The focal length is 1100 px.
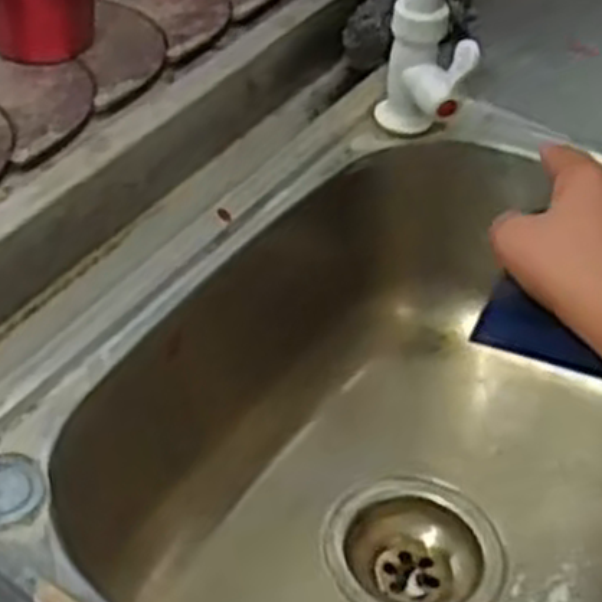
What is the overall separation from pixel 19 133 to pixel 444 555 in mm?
381

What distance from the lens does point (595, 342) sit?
472mm

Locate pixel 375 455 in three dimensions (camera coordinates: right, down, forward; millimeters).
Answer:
(50, 105, 776)

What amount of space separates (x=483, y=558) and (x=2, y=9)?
0.485 metres

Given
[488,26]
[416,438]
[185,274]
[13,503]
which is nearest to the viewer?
[13,503]

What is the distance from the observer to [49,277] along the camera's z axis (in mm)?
680

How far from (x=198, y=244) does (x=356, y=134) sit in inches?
6.28

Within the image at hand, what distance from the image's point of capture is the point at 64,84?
737mm

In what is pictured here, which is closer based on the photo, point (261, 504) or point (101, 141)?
point (101, 141)

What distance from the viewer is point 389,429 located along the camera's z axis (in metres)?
0.779

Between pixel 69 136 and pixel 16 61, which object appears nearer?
pixel 69 136

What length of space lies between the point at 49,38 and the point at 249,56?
14.2 centimetres

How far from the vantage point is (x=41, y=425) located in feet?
1.813

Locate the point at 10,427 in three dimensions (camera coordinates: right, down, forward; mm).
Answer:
(-146, 63, 551)

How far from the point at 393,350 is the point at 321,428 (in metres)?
0.074

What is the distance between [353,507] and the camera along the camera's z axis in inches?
28.07

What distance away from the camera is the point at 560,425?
758mm

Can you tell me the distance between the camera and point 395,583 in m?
0.725

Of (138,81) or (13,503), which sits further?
(138,81)

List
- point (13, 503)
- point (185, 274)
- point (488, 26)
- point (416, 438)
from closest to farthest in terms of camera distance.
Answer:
point (13, 503) < point (185, 274) < point (416, 438) < point (488, 26)

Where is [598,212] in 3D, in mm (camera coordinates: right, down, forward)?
(133, -40, 508)

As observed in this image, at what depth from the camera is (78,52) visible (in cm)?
76.9

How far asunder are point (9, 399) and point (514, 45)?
0.509 meters
